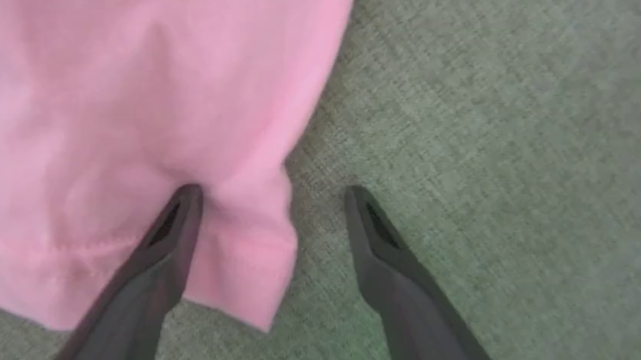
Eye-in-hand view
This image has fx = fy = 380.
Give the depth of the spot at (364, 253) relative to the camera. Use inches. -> 3.4 inches from the camera.
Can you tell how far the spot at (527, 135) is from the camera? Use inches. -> It's roughly 4.2 inches from the lens.
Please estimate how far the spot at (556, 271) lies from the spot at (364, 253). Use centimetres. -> Approximately 6.1 centimetres.
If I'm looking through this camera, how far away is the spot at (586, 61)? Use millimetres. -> Approximately 108 millimetres.
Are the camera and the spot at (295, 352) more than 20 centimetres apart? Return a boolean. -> False
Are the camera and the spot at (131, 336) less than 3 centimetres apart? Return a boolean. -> False
